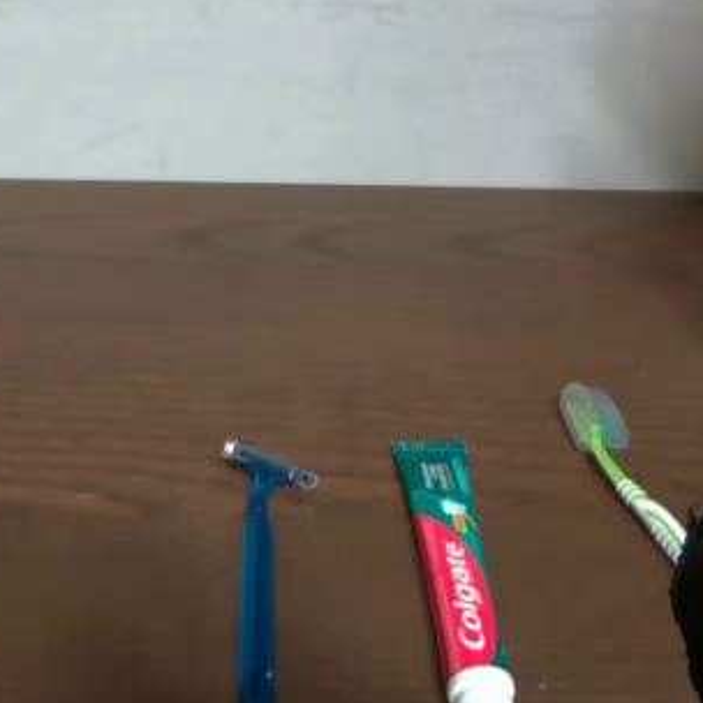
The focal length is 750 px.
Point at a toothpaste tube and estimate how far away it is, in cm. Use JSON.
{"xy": [428, 459], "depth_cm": 34.1}
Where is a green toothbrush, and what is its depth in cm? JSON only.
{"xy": [593, 419], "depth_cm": 36.6}
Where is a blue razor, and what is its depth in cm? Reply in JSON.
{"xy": [276, 475], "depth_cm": 33.8}
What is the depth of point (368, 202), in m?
0.599
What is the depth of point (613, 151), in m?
0.623
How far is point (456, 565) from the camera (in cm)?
28.2
